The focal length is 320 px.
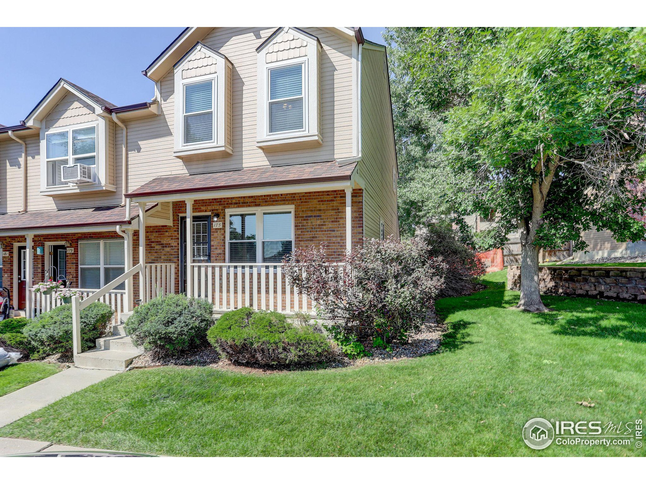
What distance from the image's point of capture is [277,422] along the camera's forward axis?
3.60m

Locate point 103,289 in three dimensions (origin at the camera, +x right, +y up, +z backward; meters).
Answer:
(-4.88, -1.07, -7.11)

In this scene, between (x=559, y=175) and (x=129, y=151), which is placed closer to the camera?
(x=559, y=175)

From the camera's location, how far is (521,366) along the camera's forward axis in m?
4.68

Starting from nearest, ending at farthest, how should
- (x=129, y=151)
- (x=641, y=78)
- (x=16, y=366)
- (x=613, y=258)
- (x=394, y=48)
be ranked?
(x=641, y=78) → (x=16, y=366) → (x=129, y=151) → (x=613, y=258) → (x=394, y=48)

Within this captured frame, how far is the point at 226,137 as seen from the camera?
8.32 m

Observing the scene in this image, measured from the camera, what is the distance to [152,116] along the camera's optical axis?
30.6ft

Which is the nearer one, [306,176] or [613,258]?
[306,176]

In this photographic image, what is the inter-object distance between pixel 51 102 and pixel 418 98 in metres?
11.8

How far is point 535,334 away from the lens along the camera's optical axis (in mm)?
5941

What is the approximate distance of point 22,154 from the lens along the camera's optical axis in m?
10.7

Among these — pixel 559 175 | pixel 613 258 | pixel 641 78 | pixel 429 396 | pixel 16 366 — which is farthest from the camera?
pixel 613 258

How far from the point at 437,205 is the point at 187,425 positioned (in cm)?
1317

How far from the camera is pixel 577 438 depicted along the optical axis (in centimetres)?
326

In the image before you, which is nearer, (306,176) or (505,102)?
(505,102)

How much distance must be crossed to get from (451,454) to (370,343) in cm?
294

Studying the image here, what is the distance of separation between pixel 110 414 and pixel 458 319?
684 cm

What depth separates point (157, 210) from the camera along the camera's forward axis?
8.34 meters

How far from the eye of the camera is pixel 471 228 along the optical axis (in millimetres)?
9180

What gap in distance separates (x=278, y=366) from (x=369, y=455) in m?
2.57

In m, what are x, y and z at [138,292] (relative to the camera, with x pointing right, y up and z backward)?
(-5.19, -1.43, -8.99)

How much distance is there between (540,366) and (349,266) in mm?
3220

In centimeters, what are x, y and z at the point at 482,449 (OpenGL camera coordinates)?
(154, -201, -309)
